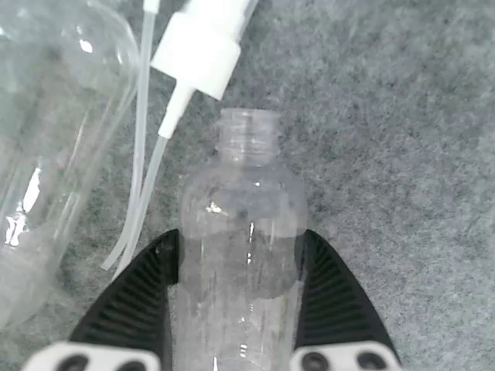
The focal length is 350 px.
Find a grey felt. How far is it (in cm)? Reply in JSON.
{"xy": [380, 85], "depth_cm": 12.3}
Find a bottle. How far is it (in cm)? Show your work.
Location: (244, 210)
Edges: (181, 238), (301, 243)
Span in the image = sqrt((301 - 181)**2 + (243 - 238)**2) = 120 px
True span ~ 4.3 cm
Depth = focal length * true span / span in the image = 350 * 4.3 / 120 = 12.5 cm
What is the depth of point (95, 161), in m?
0.121
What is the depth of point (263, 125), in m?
0.120
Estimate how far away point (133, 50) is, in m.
0.111
